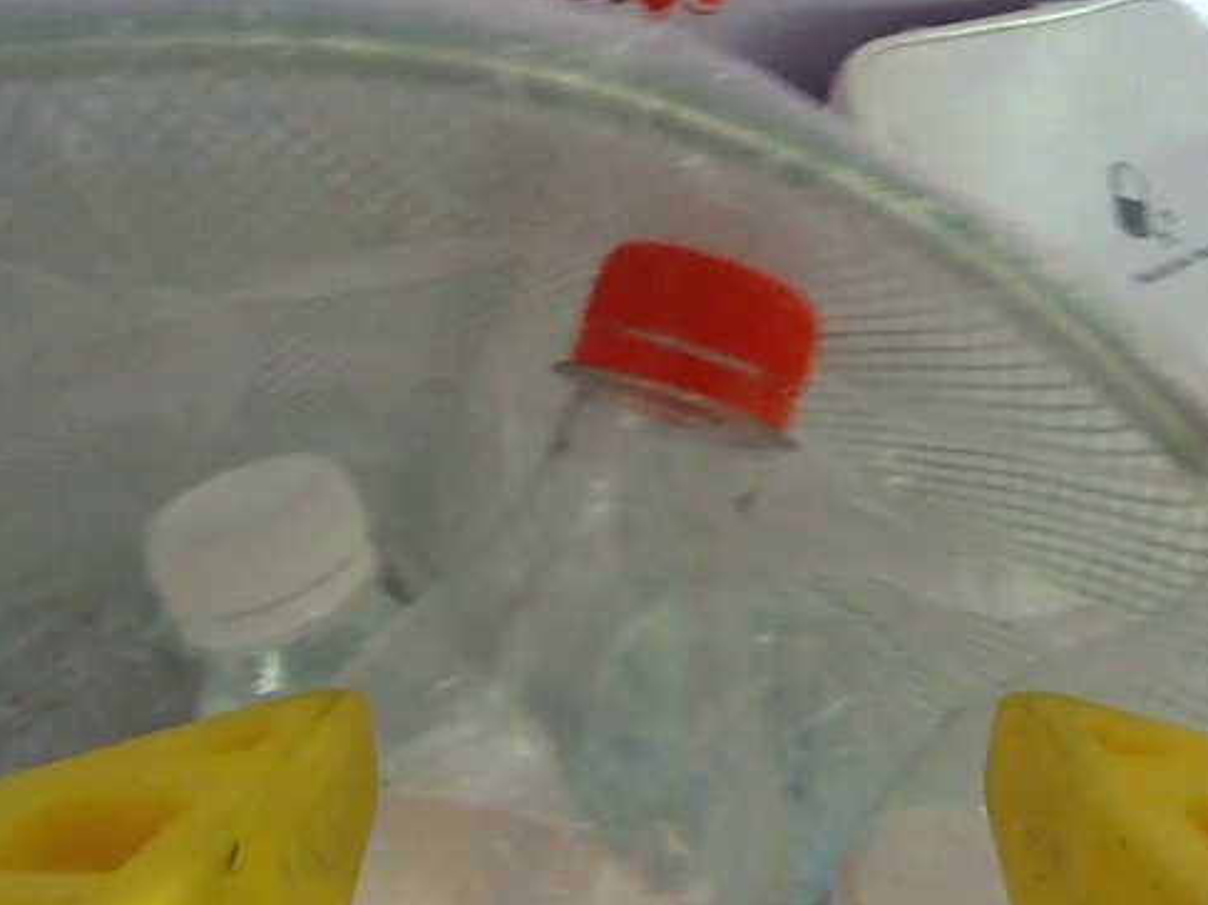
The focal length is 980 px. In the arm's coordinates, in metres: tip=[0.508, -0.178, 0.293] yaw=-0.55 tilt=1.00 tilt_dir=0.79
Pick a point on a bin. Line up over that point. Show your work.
Bin: at (1042, 401)
Going straight down, the gripper lands at: (441, 777)
Offset right in the picture ≈ 0.046 m
Offset up in the picture ≈ 0.035 m
Picture right, in the arm's axes = (cos(yaw), sin(yaw)) = (cos(-0.55), sin(-0.55)) = (0.853, -0.523)
Picture up, in the arm's axes = (-sin(yaw), cos(yaw)) = (0.523, 0.853)
Move = offset right × picture right + offset up × picture up = 0.046 × (0.853, -0.523) + 0.035 × (0.523, 0.853) = (0.058, 0.006) m
New position = tip + move = (0.508, -0.178) + (0.058, 0.006) = (0.566, -0.172) m
Length of the move = √(0.058² + 0.006²) = 0.058 m
Already lined up (within 0.02 m)? 0.058 ≥ 0.02, so no
